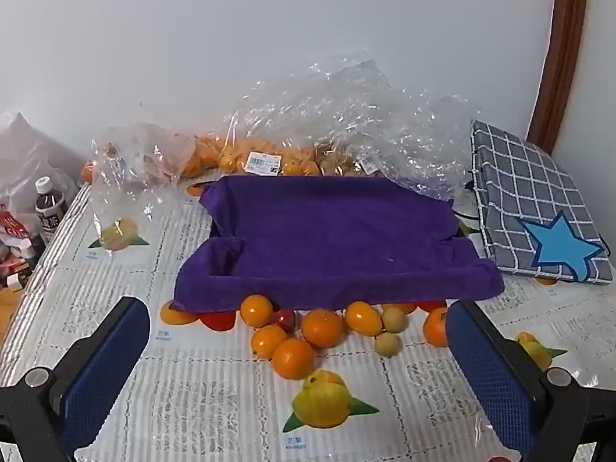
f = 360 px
**Is the small orange seen at (321, 326) narrow enough for a parallel gripper with a 0.02 m stroke?**
no

**In the image, to move the purple towel seen at (302, 242) to the small orange seen at (321, 326), is the direction down or up?**
down

